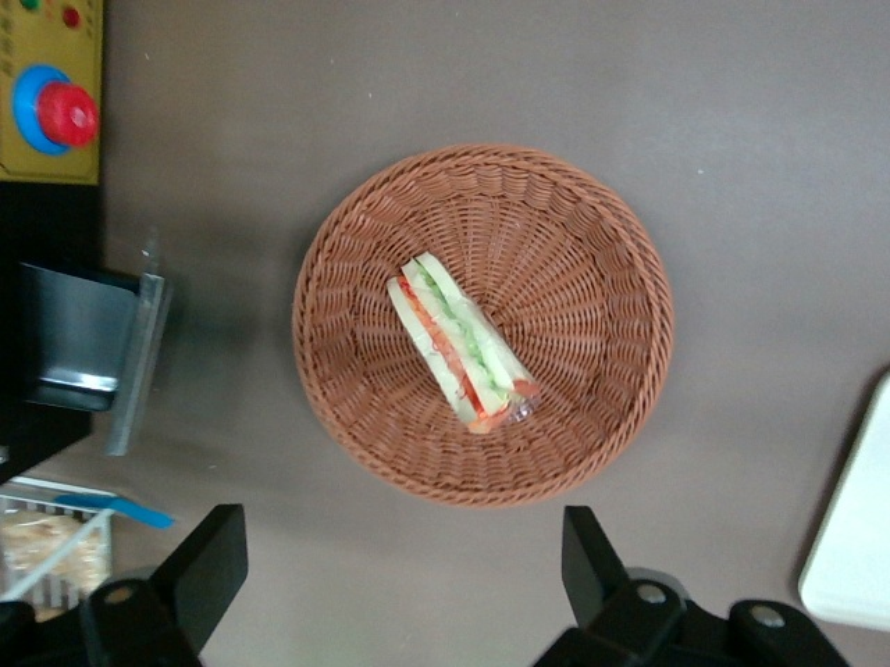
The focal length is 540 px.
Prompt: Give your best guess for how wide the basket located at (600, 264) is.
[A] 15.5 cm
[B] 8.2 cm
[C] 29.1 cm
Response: [C]

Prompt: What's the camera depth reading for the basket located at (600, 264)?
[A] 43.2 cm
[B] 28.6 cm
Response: [A]

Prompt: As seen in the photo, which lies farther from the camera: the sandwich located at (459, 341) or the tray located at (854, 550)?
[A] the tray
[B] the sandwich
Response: [A]

